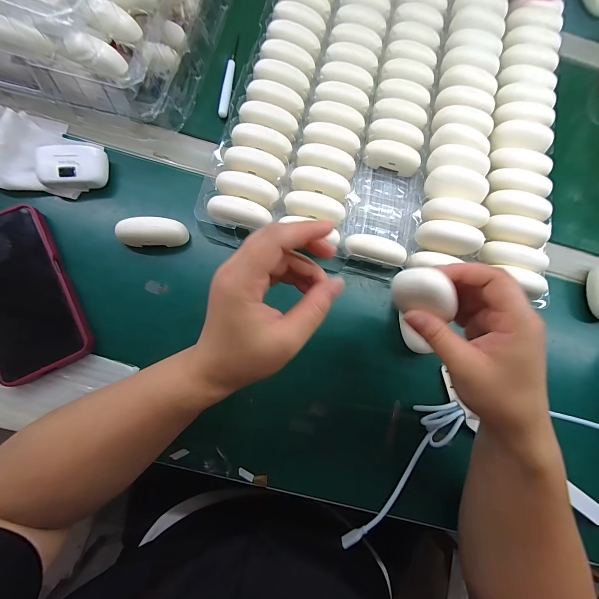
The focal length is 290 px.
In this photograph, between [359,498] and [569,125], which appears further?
[569,125]

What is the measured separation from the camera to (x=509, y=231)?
31.9 centimetres

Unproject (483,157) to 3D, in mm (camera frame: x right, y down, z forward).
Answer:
(209, -162, 333)

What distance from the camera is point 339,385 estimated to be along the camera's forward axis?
0.312 m

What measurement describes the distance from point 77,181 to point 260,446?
0.324 m

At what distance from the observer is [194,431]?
28.6 centimetres

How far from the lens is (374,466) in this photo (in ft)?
0.966

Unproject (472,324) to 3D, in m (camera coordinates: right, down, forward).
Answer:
(0.145, 0.021, 0.246)

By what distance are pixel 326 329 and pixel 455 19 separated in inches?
17.36

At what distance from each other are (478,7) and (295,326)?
49.7cm

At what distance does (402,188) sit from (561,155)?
380 millimetres

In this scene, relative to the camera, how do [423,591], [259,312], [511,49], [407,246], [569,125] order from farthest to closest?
[569,125], [423,591], [511,49], [407,246], [259,312]

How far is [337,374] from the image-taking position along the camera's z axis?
1.030 feet

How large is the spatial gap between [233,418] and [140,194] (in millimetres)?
261

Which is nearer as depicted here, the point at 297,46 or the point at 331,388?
the point at 331,388

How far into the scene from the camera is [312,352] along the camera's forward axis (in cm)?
31.4

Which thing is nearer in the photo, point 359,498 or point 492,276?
point 492,276

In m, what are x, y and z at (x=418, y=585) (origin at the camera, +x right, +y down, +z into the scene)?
(0.179, 0.431, 0.441)

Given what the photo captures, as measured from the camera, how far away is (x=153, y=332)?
1.009 feet

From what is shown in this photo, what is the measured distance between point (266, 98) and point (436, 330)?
0.307 m

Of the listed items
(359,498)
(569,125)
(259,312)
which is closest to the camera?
(259,312)

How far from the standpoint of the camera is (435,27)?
38.7 cm

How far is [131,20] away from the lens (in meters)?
0.277
